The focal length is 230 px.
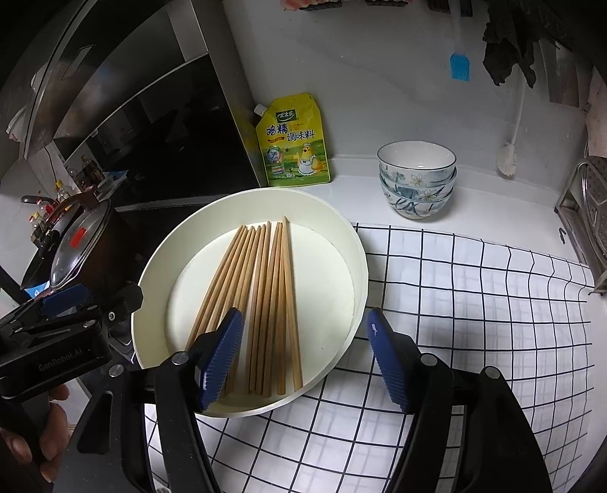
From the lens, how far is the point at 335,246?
0.302m

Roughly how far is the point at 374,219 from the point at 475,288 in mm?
188

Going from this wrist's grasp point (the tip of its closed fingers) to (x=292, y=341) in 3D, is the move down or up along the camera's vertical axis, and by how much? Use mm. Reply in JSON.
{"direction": "down", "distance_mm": 52}

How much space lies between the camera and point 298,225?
13.31 inches

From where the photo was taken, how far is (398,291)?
0.275 meters

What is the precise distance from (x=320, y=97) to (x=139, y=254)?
0.421 metres

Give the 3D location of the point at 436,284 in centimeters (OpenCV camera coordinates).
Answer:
(17.1, 3.4, 26.7)

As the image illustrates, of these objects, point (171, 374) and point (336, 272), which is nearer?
point (171, 374)

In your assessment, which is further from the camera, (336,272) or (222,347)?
(336,272)

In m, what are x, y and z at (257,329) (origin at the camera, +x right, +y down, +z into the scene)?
(-0.054, 0.080, 0.252)

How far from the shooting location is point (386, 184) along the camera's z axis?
0.311 m

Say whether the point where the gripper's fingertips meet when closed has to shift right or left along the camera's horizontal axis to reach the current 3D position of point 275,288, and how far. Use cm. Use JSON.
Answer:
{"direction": "left", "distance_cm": 3.7}

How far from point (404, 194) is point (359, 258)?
0.136 metres

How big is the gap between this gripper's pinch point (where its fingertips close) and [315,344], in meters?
0.119

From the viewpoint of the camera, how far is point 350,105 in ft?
1.081

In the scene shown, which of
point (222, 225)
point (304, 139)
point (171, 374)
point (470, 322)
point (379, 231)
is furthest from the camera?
point (304, 139)

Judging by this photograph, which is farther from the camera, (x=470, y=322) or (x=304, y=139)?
(x=304, y=139)

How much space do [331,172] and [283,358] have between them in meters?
0.354

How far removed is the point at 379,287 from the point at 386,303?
0.081 feet

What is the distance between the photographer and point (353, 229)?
0.792 feet

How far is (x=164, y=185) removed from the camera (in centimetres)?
48.1

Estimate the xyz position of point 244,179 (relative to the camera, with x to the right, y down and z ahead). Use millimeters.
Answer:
(-115, -152, 417)

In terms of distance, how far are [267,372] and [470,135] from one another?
0.475 meters

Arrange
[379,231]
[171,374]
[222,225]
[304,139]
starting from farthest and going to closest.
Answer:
1. [304,139]
2. [222,225]
3. [379,231]
4. [171,374]

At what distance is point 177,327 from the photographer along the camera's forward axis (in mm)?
274

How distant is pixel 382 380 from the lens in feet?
0.711

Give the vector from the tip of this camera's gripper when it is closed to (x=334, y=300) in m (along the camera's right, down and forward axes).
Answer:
(0.032, 0.011, 0.131)
